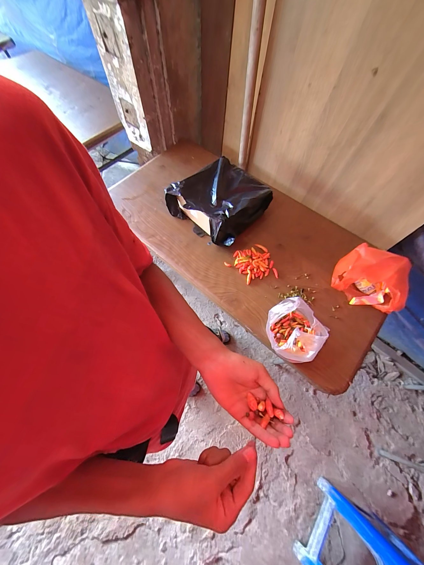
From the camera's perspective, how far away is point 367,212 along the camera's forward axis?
35.45 inches

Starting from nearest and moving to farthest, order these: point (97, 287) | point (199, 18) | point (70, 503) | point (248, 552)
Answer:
1. point (97, 287)
2. point (70, 503)
3. point (199, 18)
4. point (248, 552)

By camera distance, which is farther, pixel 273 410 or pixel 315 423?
pixel 315 423

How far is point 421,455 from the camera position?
1.139 m

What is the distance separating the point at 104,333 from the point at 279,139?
108.8 centimetres

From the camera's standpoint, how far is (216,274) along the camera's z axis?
0.792 meters

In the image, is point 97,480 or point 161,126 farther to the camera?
point 161,126

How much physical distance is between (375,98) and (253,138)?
48.8cm

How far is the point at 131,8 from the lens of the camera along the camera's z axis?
69.8cm

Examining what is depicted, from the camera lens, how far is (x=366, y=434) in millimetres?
1169

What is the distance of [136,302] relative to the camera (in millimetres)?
267

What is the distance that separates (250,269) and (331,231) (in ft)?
1.263

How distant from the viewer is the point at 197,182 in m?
0.834

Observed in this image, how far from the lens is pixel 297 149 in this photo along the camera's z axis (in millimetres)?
912

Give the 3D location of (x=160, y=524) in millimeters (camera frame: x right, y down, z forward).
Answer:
(-252, 1187, 1023)

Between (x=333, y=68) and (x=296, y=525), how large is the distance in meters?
1.910

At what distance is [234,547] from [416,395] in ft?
4.251

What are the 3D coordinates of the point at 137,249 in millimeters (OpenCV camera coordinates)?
(-122, -55, 343)

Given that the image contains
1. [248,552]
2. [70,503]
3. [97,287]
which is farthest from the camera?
[248,552]

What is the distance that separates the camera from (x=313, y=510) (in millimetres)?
1047

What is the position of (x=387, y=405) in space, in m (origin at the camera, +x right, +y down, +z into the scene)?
(1.045, 0.731, 1.240)

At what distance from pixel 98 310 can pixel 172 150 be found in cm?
114.6

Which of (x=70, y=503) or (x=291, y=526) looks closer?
(x=70, y=503)
